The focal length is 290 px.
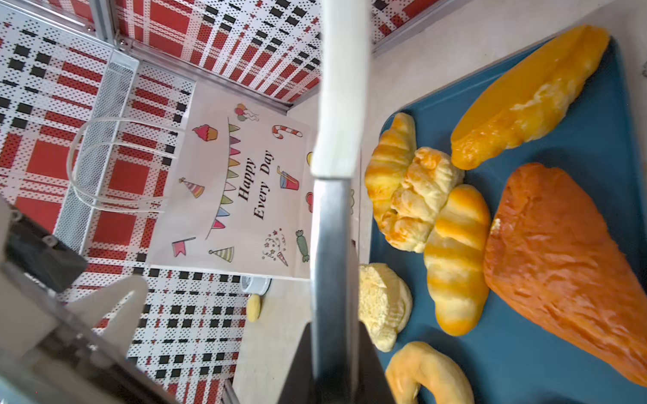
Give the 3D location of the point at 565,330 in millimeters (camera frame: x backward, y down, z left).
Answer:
(-196, 79, -161)

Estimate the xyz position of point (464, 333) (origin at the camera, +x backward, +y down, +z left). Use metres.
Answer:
(-0.271, 0.110, -0.129)

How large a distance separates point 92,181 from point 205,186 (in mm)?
486

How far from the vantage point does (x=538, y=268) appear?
0.203 metres

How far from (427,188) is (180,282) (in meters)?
0.699

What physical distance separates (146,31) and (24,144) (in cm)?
33.4

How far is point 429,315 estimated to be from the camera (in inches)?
12.56

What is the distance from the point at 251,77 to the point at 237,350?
2.320 ft

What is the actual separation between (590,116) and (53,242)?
37.6 cm

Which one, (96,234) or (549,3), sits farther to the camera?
(96,234)

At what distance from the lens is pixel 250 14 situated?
0.534m

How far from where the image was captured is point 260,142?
15.21 inches

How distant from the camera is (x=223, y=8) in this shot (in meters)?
0.529

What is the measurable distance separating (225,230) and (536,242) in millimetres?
298

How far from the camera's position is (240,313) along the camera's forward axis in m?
0.850

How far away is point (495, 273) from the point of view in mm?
235

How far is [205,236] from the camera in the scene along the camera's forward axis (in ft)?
1.084

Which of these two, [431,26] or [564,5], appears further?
[431,26]

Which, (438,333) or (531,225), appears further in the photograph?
(438,333)

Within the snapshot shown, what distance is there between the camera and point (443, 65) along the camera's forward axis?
1.216 feet

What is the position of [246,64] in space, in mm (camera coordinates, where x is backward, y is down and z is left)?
(-711, -327, 195)

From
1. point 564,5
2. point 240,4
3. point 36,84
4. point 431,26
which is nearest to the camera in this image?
point 564,5

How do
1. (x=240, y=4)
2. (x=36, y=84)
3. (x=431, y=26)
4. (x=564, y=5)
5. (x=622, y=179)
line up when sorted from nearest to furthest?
(x=622, y=179), (x=564, y=5), (x=431, y=26), (x=240, y=4), (x=36, y=84)
